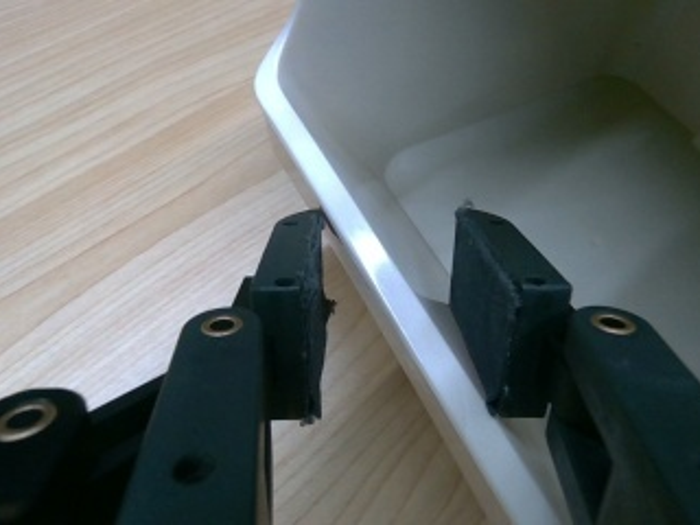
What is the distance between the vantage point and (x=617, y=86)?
0.644ft

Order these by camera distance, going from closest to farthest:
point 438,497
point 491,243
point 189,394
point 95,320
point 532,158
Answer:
point 189,394, point 491,243, point 438,497, point 95,320, point 532,158

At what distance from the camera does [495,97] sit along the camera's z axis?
0.184 m

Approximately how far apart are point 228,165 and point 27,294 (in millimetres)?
81

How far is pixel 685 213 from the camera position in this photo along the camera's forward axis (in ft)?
0.548

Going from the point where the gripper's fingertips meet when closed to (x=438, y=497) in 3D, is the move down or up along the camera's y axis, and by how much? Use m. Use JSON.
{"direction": "down", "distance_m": 0.060}

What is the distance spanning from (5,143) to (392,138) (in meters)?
0.155

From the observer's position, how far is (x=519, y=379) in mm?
81

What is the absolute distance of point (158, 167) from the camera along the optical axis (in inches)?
7.23

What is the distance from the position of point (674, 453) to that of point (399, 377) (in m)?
0.094

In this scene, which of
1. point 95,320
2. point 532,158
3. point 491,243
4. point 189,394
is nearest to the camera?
point 189,394

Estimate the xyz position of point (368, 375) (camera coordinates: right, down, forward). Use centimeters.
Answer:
(0.6, 3.4, 14.2)

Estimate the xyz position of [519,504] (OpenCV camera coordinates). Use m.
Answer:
(0.025, 0.036, 0.070)

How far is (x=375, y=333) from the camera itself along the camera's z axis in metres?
0.148

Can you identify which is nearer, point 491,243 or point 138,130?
point 491,243

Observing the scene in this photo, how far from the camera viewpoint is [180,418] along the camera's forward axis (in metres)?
0.057

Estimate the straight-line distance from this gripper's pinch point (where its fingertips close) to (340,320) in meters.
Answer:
0.045

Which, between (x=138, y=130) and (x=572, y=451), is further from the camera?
(x=138, y=130)

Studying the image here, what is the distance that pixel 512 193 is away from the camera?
172 millimetres

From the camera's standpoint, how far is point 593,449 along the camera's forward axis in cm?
7.0

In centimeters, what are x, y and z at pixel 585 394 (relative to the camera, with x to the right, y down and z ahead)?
(3.4, 1.9, 6.8)

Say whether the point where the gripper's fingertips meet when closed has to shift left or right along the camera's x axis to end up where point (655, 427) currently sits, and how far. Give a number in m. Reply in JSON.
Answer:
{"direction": "right", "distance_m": 0.024}

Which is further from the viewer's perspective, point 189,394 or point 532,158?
point 532,158

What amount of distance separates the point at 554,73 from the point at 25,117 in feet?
0.715

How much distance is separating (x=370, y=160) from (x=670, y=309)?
0.362 feet

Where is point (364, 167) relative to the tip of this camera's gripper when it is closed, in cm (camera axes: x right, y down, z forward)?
(-0.6, -3.7, 6.1)
